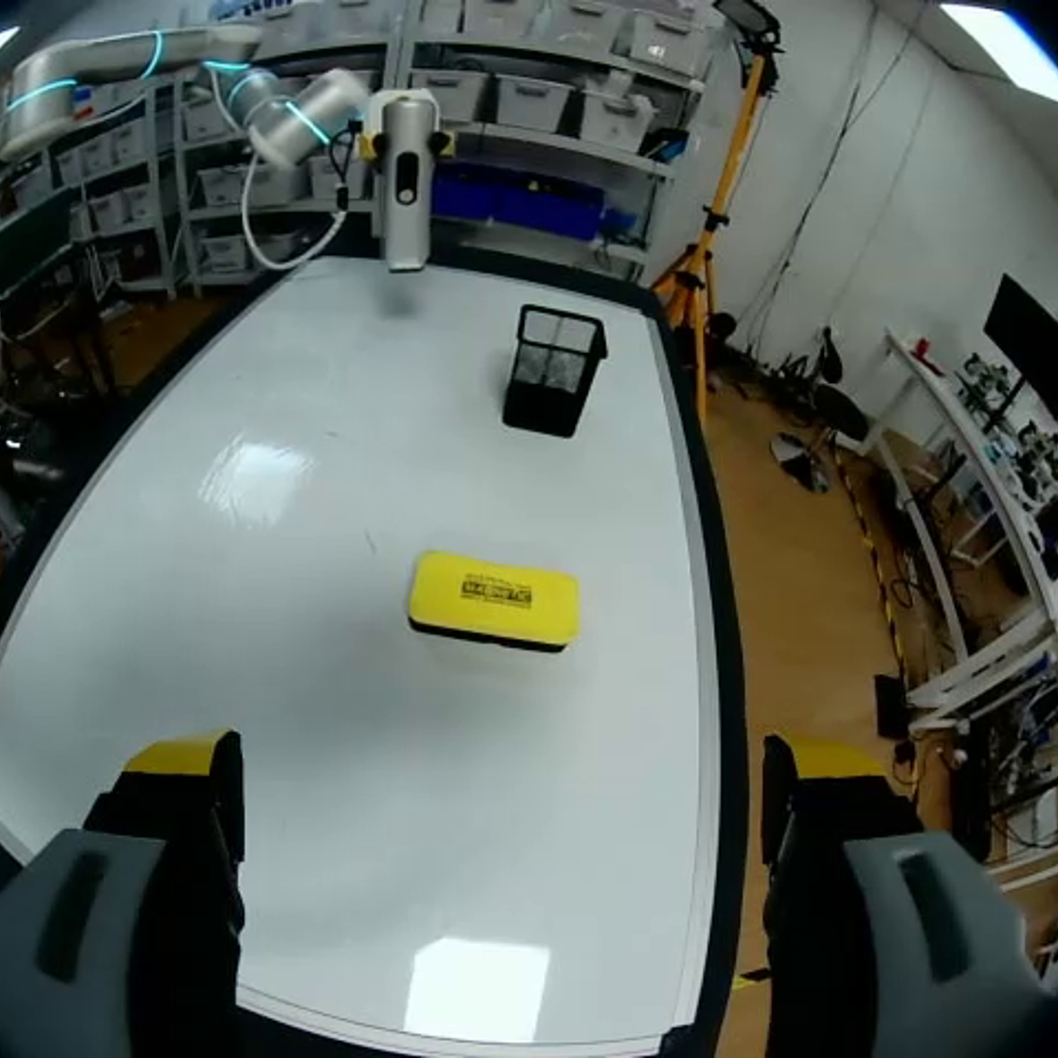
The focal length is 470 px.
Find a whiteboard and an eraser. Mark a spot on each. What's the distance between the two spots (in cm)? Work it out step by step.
Whiteboard: at (296, 554), depth ≈ 32.2 cm
Eraser: at (492, 602), depth ≈ 29.6 cm
Offset in the image plane ≈ 15.0 cm
Depth offset = 32.2 - 29.6 = 2.6 cm
Total distance = √(offset in the image plane² + depth offset²) = √(15.0² + 2.6²) = 15.2 cm
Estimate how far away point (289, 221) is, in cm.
176.6
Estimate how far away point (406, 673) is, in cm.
28.5
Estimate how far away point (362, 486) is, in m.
0.37
